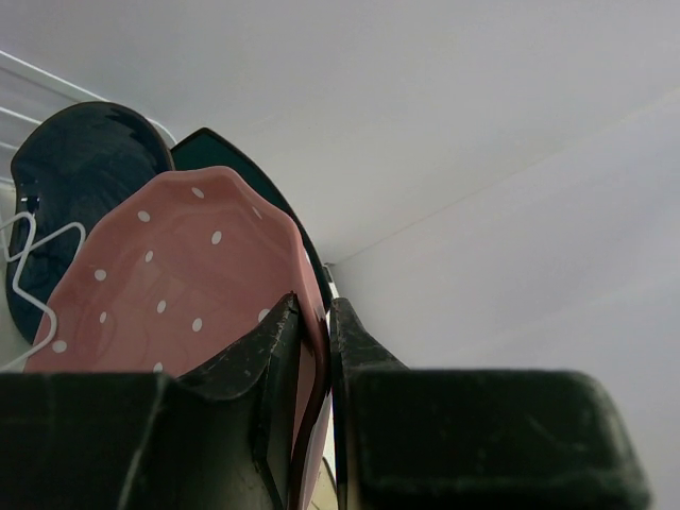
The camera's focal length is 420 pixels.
dist pixel column 125, row 33 to pixel column 392, row 122 (cm)	28.0
farther item, pixel column 490, row 67 vs pixel column 310, row 406	pixel column 490, row 67
distance camera to pixel column 383, row 329 (cm)	78.2
d_depth(pixel column 125, row 33, pixel column 114, row 360) (cm)	4.9
